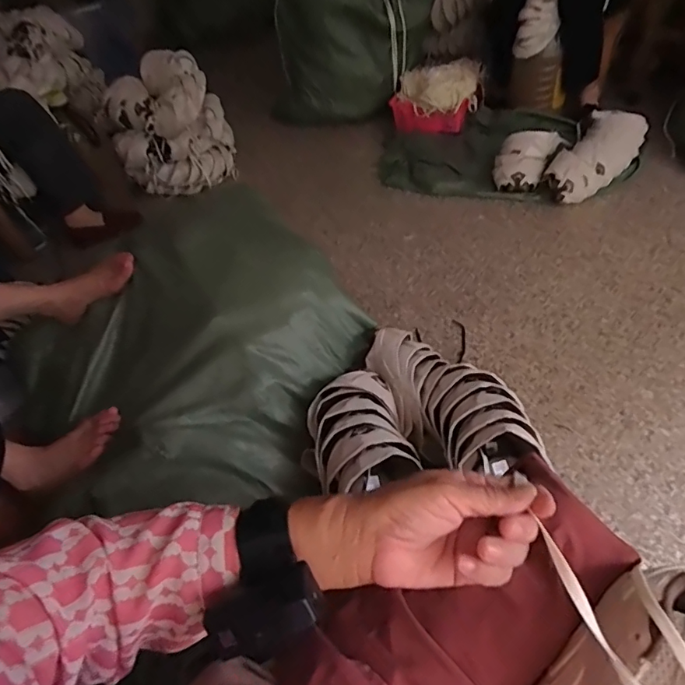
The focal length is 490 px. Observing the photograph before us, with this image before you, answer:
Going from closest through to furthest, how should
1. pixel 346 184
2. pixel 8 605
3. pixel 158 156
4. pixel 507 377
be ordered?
pixel 8 605, pixel 507 377, pixel 158 156, pixel 346 184

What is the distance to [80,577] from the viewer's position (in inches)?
11.76

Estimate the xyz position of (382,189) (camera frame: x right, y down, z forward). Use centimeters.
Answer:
(12.7, -48.5, 155.1)

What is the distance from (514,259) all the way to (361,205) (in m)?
0.505

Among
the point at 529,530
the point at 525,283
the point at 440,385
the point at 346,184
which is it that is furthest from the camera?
the point at 346,184

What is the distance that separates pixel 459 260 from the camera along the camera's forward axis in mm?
1291

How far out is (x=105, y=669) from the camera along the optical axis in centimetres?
32.0

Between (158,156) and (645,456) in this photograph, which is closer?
(645,456)

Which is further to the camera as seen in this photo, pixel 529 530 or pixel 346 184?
pixel 346 184

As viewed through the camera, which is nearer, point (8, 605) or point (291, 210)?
point (8, 605)

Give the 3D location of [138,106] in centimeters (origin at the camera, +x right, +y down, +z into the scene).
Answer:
(-54.4, -63.1, 130.8)

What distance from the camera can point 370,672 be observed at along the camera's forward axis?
1.081 feet

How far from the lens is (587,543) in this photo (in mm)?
368

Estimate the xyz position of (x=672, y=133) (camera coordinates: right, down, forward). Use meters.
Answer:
(1.019, -0.646, 1.513)

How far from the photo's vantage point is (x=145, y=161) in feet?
4.688

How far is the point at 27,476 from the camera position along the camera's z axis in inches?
32.86

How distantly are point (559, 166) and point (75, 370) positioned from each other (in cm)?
132.9

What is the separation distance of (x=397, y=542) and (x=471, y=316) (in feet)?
2.968

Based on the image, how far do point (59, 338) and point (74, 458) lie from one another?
293mm

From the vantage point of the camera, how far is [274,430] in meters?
0.847

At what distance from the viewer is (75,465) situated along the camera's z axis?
83.8cm

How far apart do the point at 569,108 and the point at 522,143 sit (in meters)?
0.410

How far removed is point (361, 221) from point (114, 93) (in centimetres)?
73.7
